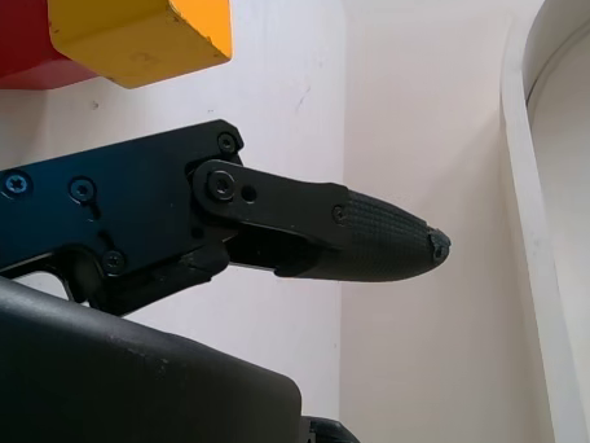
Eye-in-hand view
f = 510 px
Let me know the depth of the spot at <109, 114>. In centimeters, please. I'd say 27.0 cm.
I want the one farther from the camera, the spot at <511, 404> or the spot at <88, 21>. The spot at <511, 404>, I'd say.
Which is farther away in this picture, the spot at <31, 175> or the spot at <281, 42>? Farther: the spot at <281, 42>
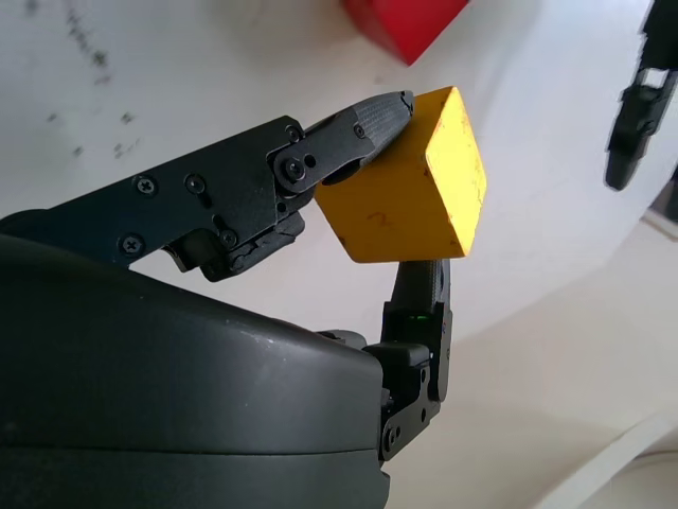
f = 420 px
Let me know the depth of the spot at <127, 112>. In centimeters, please. I'd say 20.4 cm.
I want the one farther from the camera, the spot at <1, 372> or the spot at <331, 54>. The spot at <331, 54>, I'd say.
Which is farther away in this picture, the spot at <114, 36> or the spot at <304, 111>? Farther: the spot at <304, 111>
